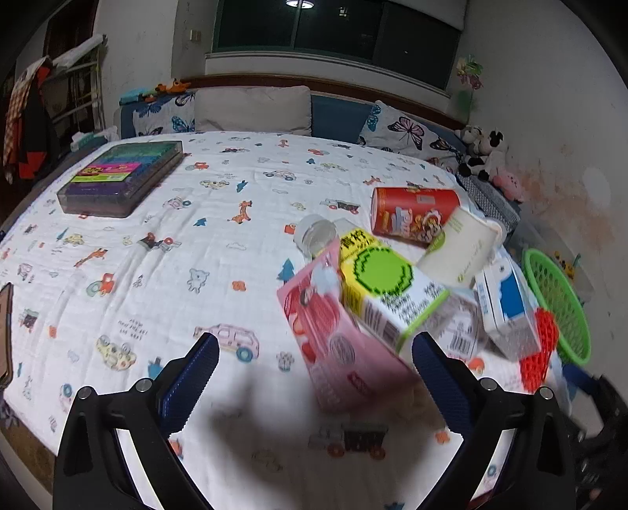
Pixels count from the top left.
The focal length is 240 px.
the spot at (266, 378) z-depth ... 6.4 in
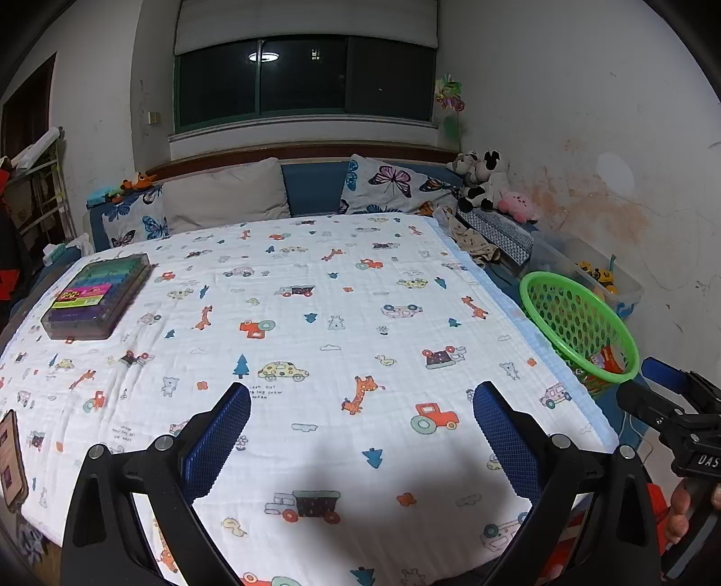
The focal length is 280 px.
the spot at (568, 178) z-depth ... 34.2 in
